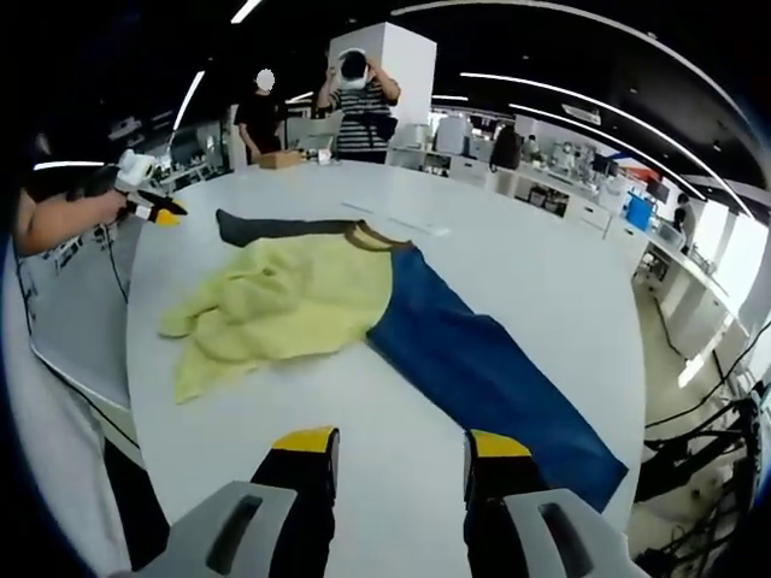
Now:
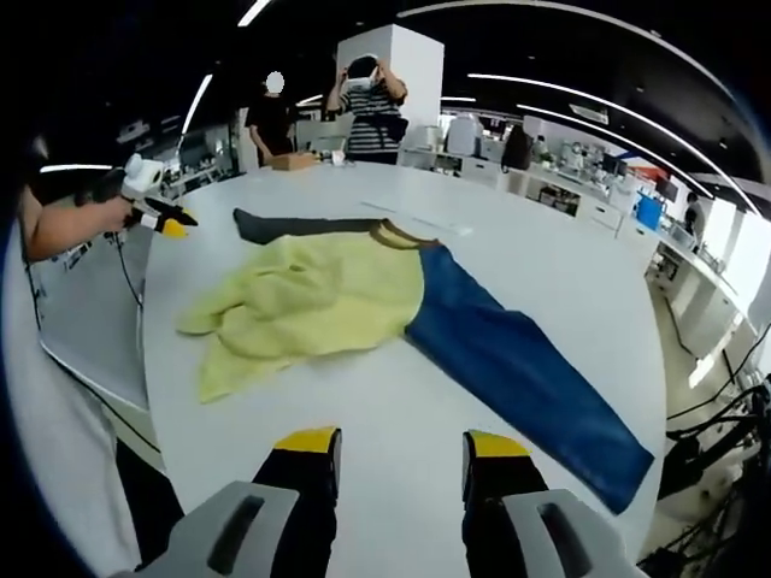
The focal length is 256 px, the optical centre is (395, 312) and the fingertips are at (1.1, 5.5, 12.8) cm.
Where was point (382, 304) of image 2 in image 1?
[349, 307]
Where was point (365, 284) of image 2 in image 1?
[335, 287]
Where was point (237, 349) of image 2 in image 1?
[209, 352]
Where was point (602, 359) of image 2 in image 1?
[576, 364]
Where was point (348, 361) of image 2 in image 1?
[312, 365]
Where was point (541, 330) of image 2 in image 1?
[510, 335]
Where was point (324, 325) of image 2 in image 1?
[291, 329]
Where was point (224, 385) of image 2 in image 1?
[196, 386]
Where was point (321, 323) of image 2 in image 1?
[287, 327]
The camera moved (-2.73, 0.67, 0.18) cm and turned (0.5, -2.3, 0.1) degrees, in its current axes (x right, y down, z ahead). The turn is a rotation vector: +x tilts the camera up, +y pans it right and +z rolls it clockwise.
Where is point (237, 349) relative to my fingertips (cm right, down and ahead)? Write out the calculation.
In image 1: (209, 352)
Lens distortion: too large to triangulate
Depth ≈ 22.5 cm
Right of the camera ≈ -16.2 cm
Down from the camera ≈ 3.8 cm
From the fingertips = (right, down, depth) - fingertips = (-16.2, 3.8, 22.5) - (1.1, 5.5, 12.8) = (-17.3, -1.7, 9.7) cm
Is that point where the fingertips would close? no
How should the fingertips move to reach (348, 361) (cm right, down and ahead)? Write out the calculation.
In image 1: (312, 365)
Lens distortion: too large to triangulate
Depth ≈ 23.4 cm
Right of the camera ≈ -4.4 cm
Down from the camera ≈ 4.6 cm
From the fingertips = (right, down, depth) - fingertips = (-4.4, 4.6, 23.4) - (1.1, 5.5, 12.8) = (-5.5, -0.9, 10.6) cm
Is that point where the fingertips would close? no
